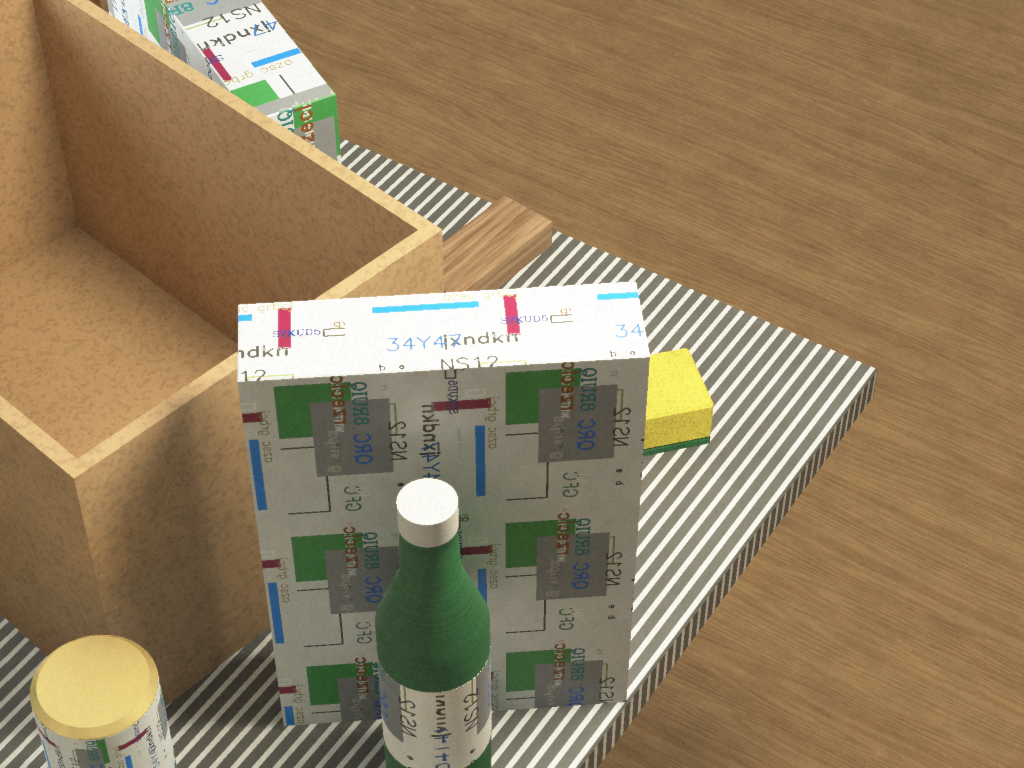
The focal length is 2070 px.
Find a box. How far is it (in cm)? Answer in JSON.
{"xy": [476, 426], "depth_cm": 102.6}
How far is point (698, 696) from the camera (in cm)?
226.0
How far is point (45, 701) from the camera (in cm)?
105.7
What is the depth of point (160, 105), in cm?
130.4
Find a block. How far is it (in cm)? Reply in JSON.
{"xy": [494, 247], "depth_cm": 144.5}
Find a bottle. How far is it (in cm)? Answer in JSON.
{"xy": [433, 642], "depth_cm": 104.7}
